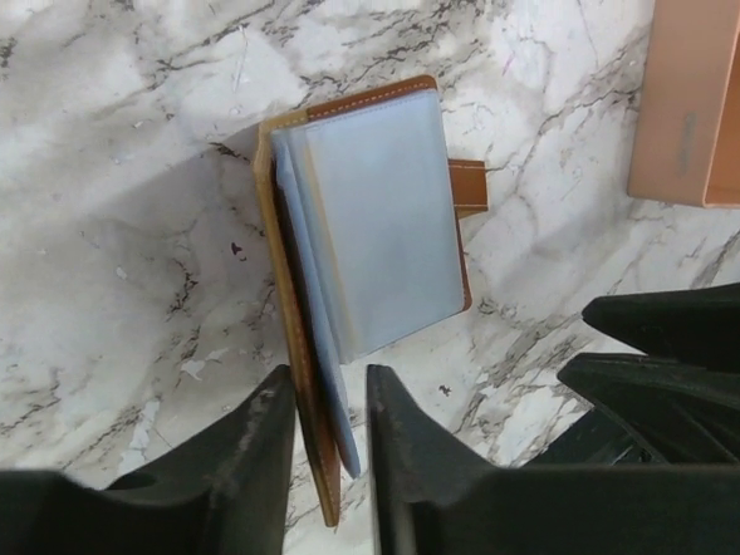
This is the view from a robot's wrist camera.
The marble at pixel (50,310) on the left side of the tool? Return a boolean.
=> true
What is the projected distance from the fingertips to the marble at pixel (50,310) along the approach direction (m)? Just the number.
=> 0.026
